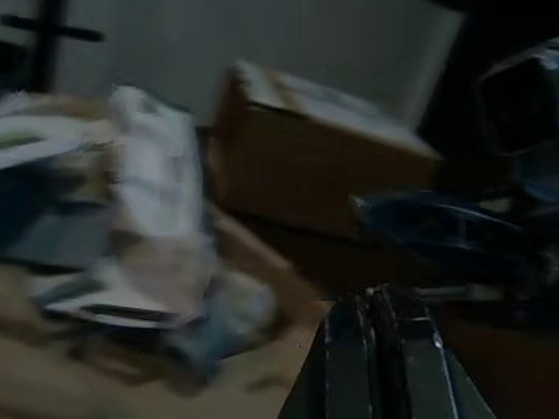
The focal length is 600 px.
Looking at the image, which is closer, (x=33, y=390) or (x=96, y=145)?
(x=33, y=390)

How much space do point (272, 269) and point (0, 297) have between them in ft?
0.553

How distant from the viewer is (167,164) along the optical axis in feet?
1.311

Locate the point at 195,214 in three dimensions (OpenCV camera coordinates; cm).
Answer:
(-5.1, 0.3, 38.1)

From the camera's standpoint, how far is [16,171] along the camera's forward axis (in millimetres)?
385

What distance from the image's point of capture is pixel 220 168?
61.1cm

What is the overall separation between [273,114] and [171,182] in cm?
20.4

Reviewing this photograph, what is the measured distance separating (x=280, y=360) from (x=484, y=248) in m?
0.139

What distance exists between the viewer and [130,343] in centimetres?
32.8

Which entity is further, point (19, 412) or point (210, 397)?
point (210, 397)

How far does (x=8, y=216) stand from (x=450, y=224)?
0.262 metres

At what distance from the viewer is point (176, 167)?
1.322 feet

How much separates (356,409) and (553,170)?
244 millimetres

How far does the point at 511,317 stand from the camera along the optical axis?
0.289 m

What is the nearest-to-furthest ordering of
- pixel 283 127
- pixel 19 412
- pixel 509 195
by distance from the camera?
1. pixel 19 412
2. pixel 509 195
3. pixel 283 127

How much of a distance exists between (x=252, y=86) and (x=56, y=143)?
275 millimetres

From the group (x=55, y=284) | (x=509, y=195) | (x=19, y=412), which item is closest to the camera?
(x=19, y=412)

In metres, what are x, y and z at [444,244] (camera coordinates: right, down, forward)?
(0.072, 0.015, 0.252)

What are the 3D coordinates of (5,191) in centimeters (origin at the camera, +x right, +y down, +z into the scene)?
(-16.7, -1.1, 37.5)

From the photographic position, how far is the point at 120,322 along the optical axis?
12.65 inches

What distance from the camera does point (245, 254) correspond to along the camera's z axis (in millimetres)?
412

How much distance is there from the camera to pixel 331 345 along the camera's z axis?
0.278ft

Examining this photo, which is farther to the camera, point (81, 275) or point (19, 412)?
point (81, 275)
